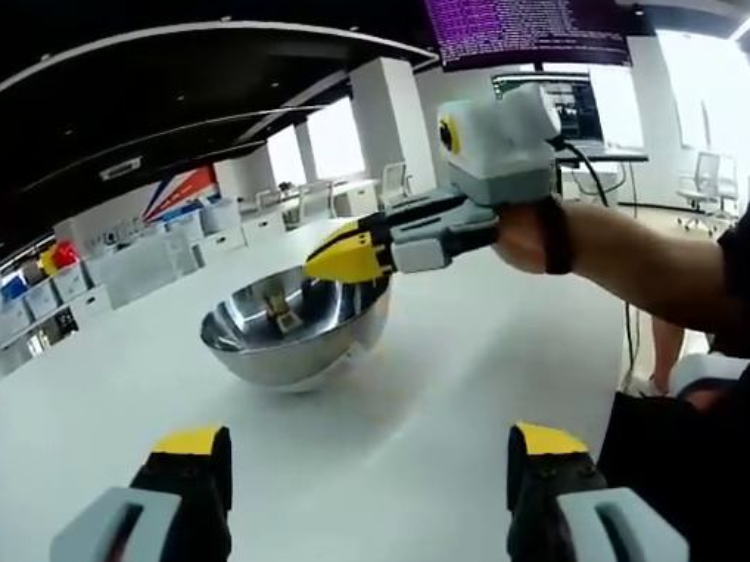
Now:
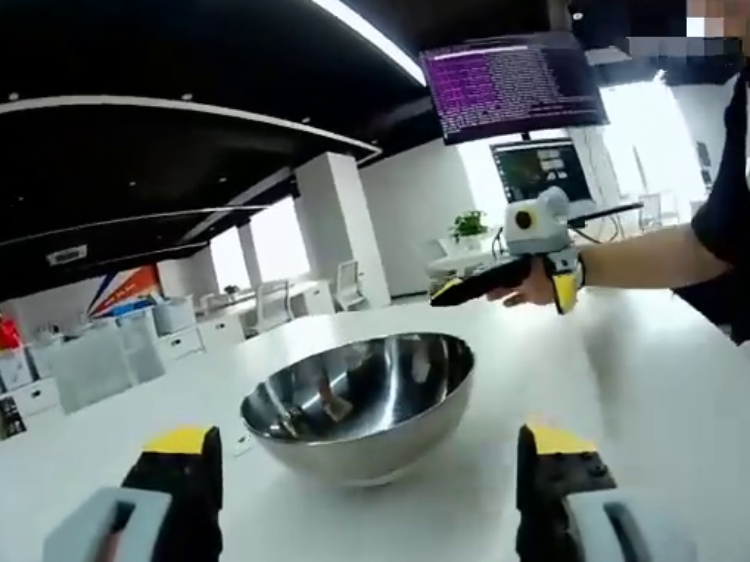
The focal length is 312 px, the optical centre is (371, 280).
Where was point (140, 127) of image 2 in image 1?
[183, 49]
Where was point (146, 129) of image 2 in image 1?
[189, 49]
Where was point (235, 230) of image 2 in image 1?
[292, 129]
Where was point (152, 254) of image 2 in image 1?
[207, 156]
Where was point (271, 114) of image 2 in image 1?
[317, 23]
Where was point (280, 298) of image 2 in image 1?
[323, 197]
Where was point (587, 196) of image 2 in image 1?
[596, 136]
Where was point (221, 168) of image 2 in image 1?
[273, 74]
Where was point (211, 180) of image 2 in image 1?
[263, 85]
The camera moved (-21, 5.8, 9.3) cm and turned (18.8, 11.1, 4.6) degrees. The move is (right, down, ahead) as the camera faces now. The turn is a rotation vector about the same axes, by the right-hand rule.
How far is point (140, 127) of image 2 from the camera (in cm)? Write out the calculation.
Same point in image 1: (183, 49)
Lens distortion: too large to triangulate
Depth by eye ~ 211.2 cm
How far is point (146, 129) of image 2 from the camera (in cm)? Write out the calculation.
Same point in image 1: (189, 49)
Lens distortion: too large to triangulate
Depth by eye ~ 219.0 cm
